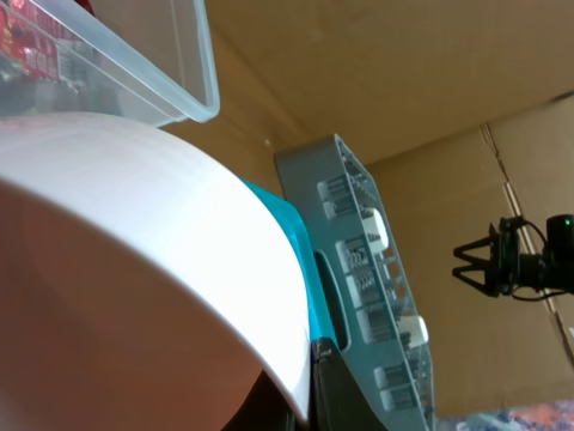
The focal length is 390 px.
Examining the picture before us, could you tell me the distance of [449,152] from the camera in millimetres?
1229

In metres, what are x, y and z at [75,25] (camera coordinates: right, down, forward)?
(-0.063, -0.057, 0.118)

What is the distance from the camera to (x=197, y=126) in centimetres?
40.3

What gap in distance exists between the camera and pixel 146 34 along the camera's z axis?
0.694 feet

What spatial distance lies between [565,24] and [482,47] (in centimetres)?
18.1

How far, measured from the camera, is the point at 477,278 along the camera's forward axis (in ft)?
2.327

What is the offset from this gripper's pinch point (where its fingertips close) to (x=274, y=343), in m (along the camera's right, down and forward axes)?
(-0.006, -0.011, -0.025)

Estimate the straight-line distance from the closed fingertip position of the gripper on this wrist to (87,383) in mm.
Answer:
74

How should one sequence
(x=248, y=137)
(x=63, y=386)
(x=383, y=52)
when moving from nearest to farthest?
1. (x=63, y=386)
2. (x=248, y=137)
3. (x=383, y=52)

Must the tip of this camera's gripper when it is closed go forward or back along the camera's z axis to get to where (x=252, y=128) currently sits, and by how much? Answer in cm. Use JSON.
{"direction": "forward", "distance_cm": 45.9}

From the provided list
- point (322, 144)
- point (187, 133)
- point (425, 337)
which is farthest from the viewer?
point (425, 337)

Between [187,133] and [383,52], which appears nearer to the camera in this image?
[187,133]

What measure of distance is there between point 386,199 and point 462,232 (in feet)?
0.842

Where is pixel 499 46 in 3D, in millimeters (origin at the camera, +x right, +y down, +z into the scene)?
(440, -351, 778)

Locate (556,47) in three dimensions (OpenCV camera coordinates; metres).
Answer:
(0.614, -0.383, 0.845)

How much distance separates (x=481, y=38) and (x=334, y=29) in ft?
1.087

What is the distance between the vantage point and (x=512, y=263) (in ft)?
2.009

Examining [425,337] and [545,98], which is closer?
[425,337]

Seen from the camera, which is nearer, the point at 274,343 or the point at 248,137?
the point at 274,343

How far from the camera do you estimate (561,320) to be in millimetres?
1041

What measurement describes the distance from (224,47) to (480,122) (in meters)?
0.932

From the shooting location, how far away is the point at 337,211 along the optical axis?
0.595 metres

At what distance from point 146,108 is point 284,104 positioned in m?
0.633

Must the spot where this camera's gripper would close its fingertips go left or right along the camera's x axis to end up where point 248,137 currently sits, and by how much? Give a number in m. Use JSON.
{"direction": "left", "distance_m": 0.056}

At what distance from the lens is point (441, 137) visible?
1.242 meters

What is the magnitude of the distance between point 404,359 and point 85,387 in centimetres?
50.4

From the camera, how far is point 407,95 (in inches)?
34.74
